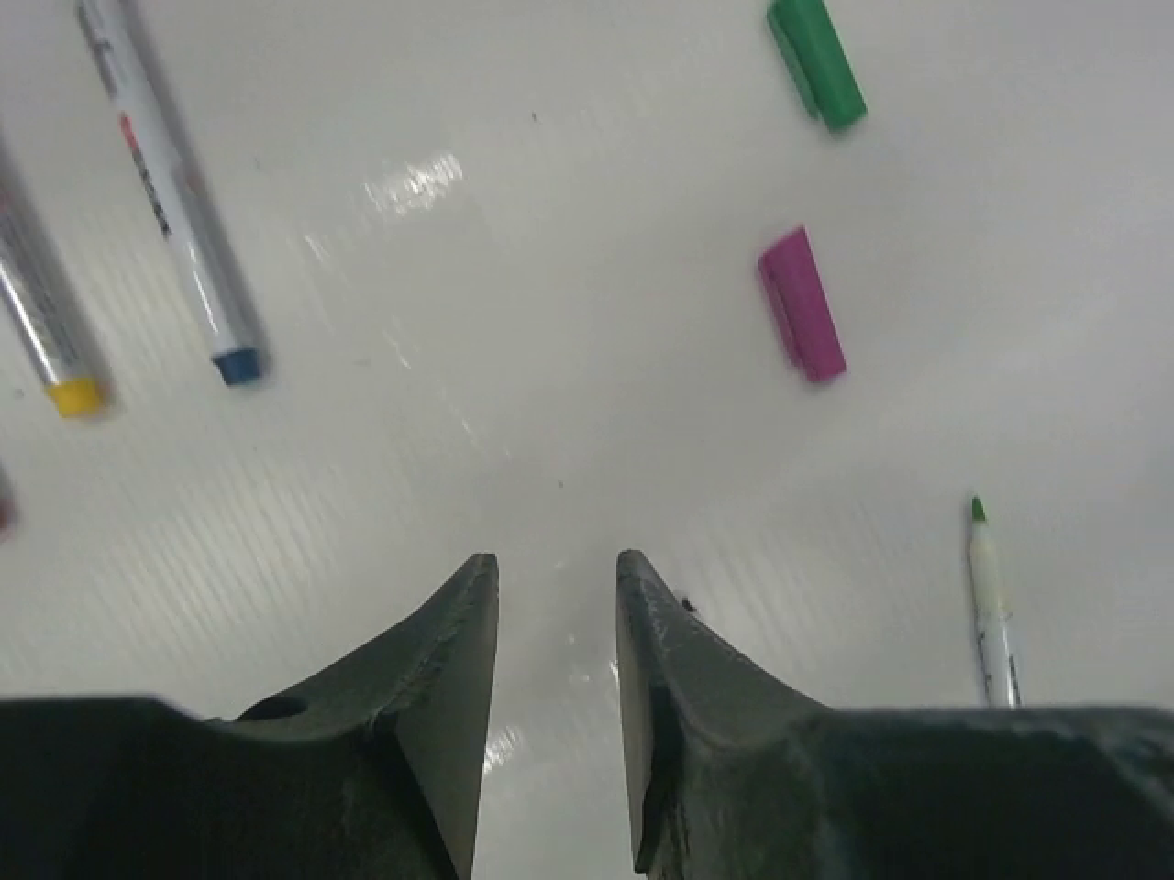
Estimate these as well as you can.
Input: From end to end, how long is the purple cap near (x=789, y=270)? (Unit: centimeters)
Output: 3.9 cm
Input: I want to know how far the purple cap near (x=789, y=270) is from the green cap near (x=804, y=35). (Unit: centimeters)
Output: 6.4 cm
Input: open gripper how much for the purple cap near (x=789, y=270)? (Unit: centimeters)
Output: 1.4 cm
